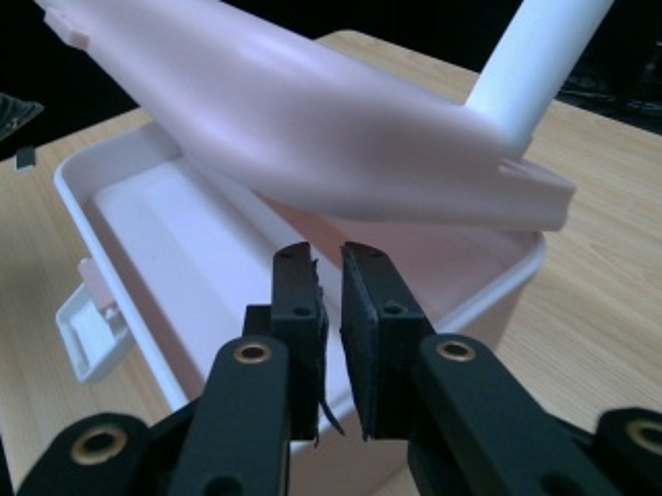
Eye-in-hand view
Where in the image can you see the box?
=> column 131, row 238
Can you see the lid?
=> Yes
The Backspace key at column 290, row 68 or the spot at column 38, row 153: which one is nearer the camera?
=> The camera can't see the Backspace key from here.
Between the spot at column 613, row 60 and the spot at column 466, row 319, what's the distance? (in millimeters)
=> 2032 mm
